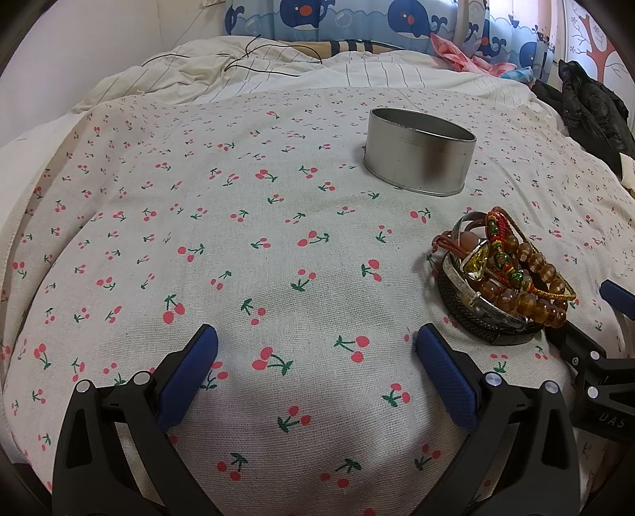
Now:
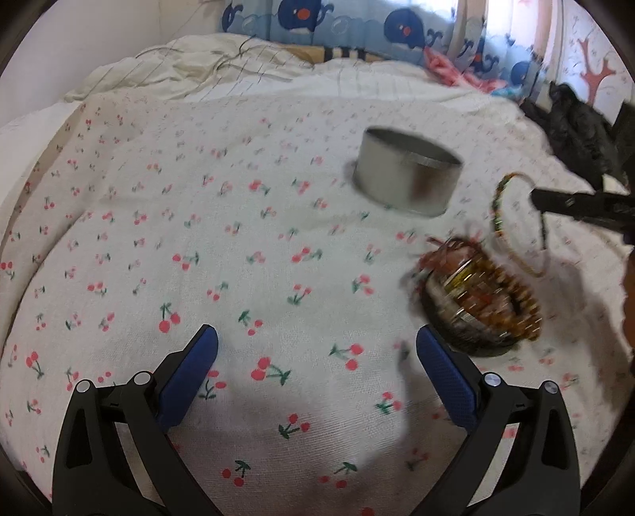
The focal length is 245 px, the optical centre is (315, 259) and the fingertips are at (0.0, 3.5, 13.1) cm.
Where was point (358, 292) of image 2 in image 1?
[367, 277]
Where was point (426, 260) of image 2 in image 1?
[440, 241]
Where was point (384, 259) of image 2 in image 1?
[396, 241]
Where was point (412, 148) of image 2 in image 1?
[419, 126]
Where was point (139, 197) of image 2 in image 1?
[148, 195]
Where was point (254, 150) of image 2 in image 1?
[261, 142]
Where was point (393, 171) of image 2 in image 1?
[401, 151]
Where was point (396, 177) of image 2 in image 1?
[405, 157]
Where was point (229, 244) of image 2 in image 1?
[234, 232]
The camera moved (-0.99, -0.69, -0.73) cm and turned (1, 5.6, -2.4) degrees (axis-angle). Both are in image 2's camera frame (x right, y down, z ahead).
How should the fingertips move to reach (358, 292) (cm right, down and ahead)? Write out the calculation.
Same point in image 1: (367, 277)
Lens distortion: small
Without the rotation = (367, 277) rotated by (-1, -5.6, 2.4) degrees = (342, 283)
Parallax in x = 342 - 358 = -16 px
Pixels from centre = 342 - 315 = 27 px
Depth = (focal length · move right - pixels from centre · move ahead) / parallax = (245 · (-0.99) - 27 · (-0.73)) / (-16) = (-242.55 - (-19.71)) / (-16) = -222.84 / (-16) = 13.9 cm
Right of the camera = (x - centre x) · depth / focal length = (358 - 315) · 13.9 / 245 = 2.4 cm
Down from the camera = (y - centre y) · depth / focal length = (292 - 259) · 13.9 / 245 = 1.9 cm
Offset = (right, down, depth) - fingertips = (2.4, 1.9, 13.9) - (0.0, 3.5, 13.1) = (2.4, -1.6, 0.8) cm
If I closed now, would that point be between the fingertips? maybe
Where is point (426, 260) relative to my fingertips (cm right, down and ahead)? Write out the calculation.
Same point in image 1: (440, 241)
Lens distortion: too large to triangulate
Depth by eye ≈ 13.9 cm
Right of the camera ≈ 6.7 cm
Down from the camera ≈ 0.1 cm
Offset = (right, down, depth) - fingertips = (6.7, 0.1, 13.9) - (0.0, 3.5, 13.1) = (6.7, -3.4, 0.8) cm
If I closed now, would that point be between the fingertips? no
